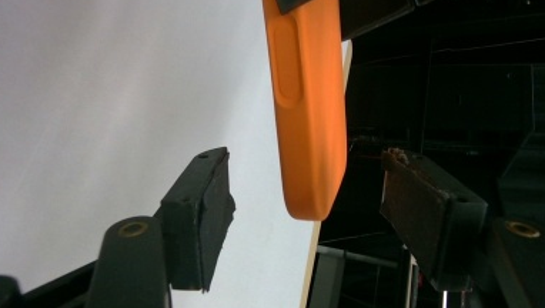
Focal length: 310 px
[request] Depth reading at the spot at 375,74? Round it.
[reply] Roughly 154 cm
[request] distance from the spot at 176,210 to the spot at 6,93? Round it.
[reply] Roughly 12 cm
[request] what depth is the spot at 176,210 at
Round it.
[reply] Roughly 7 cm
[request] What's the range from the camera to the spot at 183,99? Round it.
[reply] Roughly 22 cm
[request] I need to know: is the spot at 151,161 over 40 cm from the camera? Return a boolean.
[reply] False
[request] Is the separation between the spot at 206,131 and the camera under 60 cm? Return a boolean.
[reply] True
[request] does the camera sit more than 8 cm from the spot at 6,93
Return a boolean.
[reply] True
